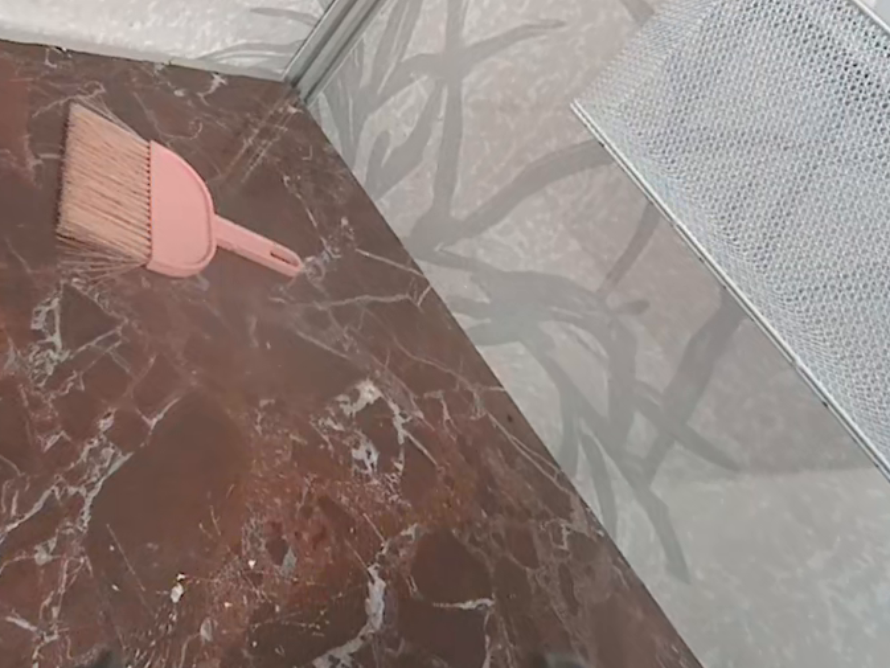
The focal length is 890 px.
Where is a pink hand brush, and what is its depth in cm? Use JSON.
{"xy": [136, 199], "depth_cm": 61.5}
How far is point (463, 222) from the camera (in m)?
0.88
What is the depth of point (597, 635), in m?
0.62
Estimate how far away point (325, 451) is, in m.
0.57
